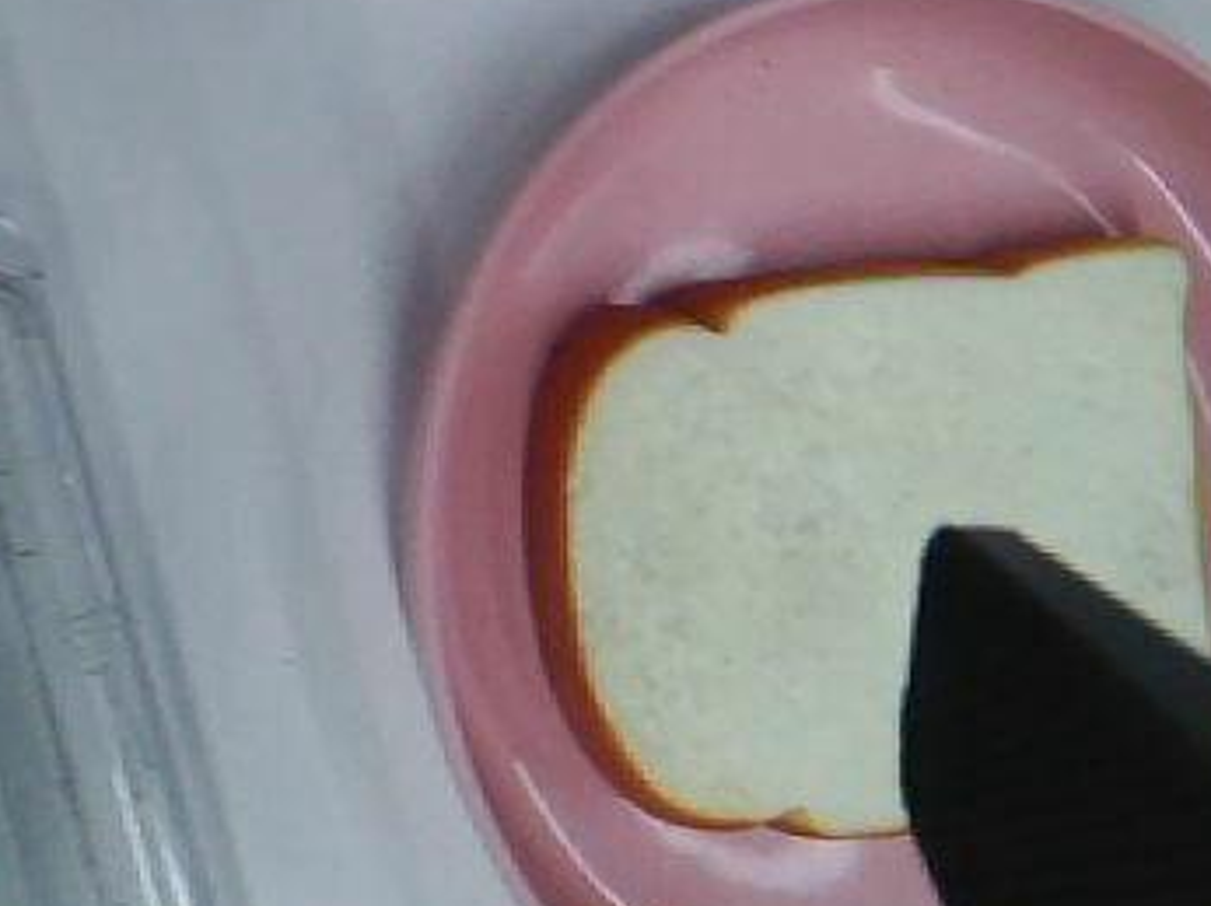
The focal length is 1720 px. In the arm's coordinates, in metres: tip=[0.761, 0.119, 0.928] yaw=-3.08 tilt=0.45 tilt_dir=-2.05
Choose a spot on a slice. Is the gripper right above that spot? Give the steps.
Slice: at (754, 449)
Spot straight below the gripper: (66, 396)
Offset right in the picture ≈ 0.121 m
Offset up in the picture ≈ -0.007 m
Picture right, in the arm's axes = (cos(yaw), sin(yaw)) = (cos(-3.08), sin(-3.08)) = (-0.998, -0.062)
Picture up, in the arm's axes = (-sin(yaw), cos(yaw)) = (0.062, -0.998)
Move = offset right * picture right + offset up * picture up = 0.121 * (-0.998, -0.062) + (-0.007) * (0.062, -0.998) = (-0.121, -0.001) m
Target = tip + move = (0.761, 0.119) + (-0.121, -0.001) = (0.640, 0.118) m
Length of the move = sqrt((-0.121)^2 + (-0.001)^2) = 0.121 m
Lined up (within 0.02 m)? 0.121 >= 0.02, so no
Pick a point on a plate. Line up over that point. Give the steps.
Plate: at (901, 117)
Spot straight below the gripper: (66, 396)
Offset right in the picture ≈ 0.163 m
Offset up in the picture ≈ 0.055 m
Picture right, in the arm's axes = (cos(yaw), sin(yaw)) = (cos(-3.08), sin(-3.08)) = (-0.998, -0.062)
Picture up, in the arm's axes = (-sin(yaw), cos(yaw)) = (0.062, -0.998)
Move = offset right * picture right + offset up * picture up = 0.163 * (-0.998, -0.062) + 0.055 * (0.062, -0.998) = (-0.159, -0.065) m
Target = tip + move = (0.761, 0.119) + (-0.159, -0.065) = (0.602, 0.054) m
Length of the move = sqrt((-0.159)^2 + (-0.065)^2) = 0.172 m
Already lined up (within 0.02 m)? 0.172 >= 0.02, so no
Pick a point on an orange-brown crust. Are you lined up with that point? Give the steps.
Orange-brown crust: at (596, 334)
Spot straight below the gripper: (66, 396)
Offset right in the picture ≈ 0.096 m
Offset up in the picture ≈ 0.012 m
Picture right, in the arm's axes = (cos(yaw), sin(yaw)) = (cos(-3.08), sin(-3.08)) = (-0.998, -0.062)
Picture up, in the arm's axes = (-sin(yaw), cos(yaw)) = (0.062, -0.998)
Move = offset right * picture right + offset up * picture up = 0.096 * (-0.998, -0.062) + 0.012 * (0.062, -0.998) = (-0.095, -0.018) m
Target = tip + move = (0.761, 0.119) + (-0.095, -0.018) = (0.666, 0.101) m
Length of the move = sqrt((-0.095)^2 + (-0.018)^2) = 0.097 m
Lined up (within 0.02 m)? 0.097 >= 0.02, so no
